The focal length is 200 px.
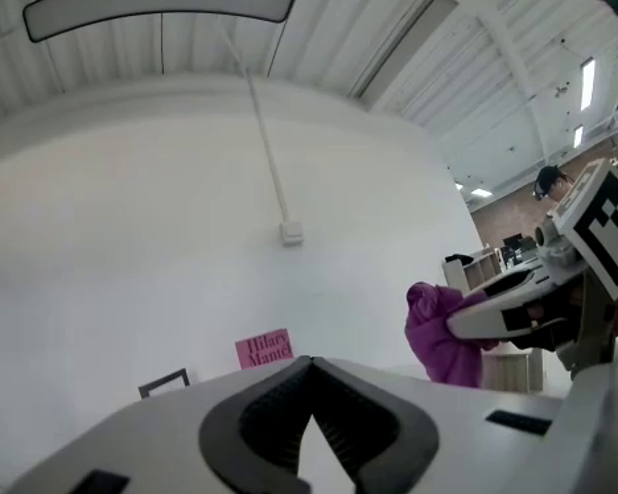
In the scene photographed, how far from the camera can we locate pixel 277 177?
2.966 ft

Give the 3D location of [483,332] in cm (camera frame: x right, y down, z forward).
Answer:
(14.0, 6.5, 12.2)

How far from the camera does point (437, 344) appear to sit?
6.39 inches

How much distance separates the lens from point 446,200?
1493mm

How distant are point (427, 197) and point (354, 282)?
99.7 centimetres

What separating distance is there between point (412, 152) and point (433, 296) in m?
1.804

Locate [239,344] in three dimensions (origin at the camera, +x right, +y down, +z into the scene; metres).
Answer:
(-0.182, 0.254, 0.473)

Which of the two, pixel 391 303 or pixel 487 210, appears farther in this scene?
pixel 487 210

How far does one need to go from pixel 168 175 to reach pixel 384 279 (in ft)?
3.510

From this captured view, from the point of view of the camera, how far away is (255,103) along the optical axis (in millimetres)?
1080

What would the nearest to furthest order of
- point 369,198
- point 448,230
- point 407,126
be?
point 369,198 → point 448,230 → point 407,126

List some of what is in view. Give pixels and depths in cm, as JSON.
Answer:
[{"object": "pink sign", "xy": [268, 350], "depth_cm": 51.0}]

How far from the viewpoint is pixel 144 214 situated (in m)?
0.630

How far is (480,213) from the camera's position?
12.646 ft

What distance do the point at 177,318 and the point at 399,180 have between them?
144.4 centimetres

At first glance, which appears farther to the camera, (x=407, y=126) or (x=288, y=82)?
(x=407, y=126)

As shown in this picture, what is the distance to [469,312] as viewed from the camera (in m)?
0.137

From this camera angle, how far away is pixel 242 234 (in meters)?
0.739
